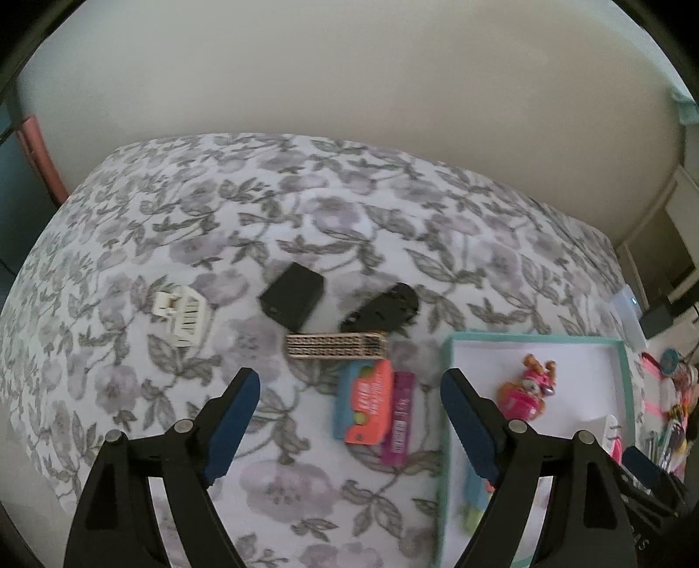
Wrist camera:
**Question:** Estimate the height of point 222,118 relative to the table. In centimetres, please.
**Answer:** about 2.3 centimetres

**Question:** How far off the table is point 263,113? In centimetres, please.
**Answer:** about 3.1 centimetres

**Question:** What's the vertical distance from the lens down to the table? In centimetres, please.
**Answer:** about 22.2 centimetres

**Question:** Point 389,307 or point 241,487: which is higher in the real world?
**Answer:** point 389,307

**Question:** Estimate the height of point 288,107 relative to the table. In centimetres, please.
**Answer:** about 4.2 centimetres

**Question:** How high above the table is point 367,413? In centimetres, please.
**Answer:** about 2.0 centimetres

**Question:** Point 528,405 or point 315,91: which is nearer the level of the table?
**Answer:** point 528,405

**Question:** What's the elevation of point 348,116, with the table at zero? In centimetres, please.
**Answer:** about 3.5 centimetres

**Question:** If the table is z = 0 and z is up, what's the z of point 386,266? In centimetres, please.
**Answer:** about 0.0 centimetres

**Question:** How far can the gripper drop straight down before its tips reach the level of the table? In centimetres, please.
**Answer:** about 9.1 centimetres

